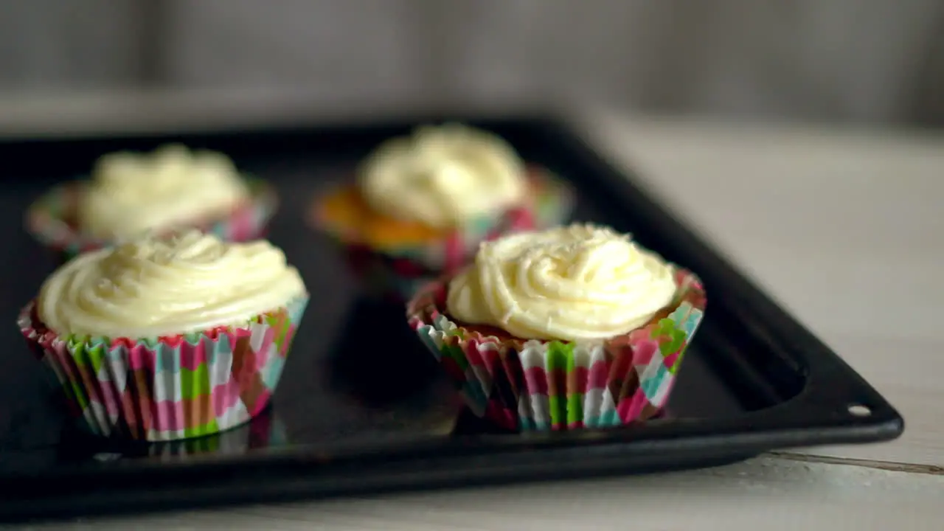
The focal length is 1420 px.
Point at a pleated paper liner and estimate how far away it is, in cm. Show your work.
Position in the image: (560, 366)
Endpoints: (442, 366), (680, 363)
Span in the image = sqrt((680 - 442)^2 + (366 - 363)^2) = 238 px
Physical span: about 5.6 cm
Depth = focal length * physical span / span in the image = 1420 * 5.6 / 238 = 33.4 cm
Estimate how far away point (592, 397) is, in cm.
33.3
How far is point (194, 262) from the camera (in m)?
0.35
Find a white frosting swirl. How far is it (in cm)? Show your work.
Position in the image: (166, 287)
Endpoints: (37, 301), (296, 272)
Span in the image = sqrt((296 - 37)^2 + (301 - 272)^2) = 261 px
Physical span: about 6.3 cm
Depth = focal length * physical span / span in the image = 1420 * 6.3 / 261 = 34.3 cm
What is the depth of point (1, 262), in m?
0.45
